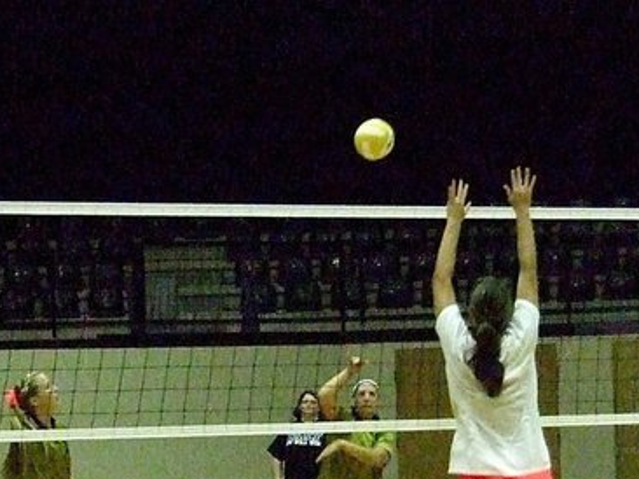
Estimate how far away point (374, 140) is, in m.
8.656
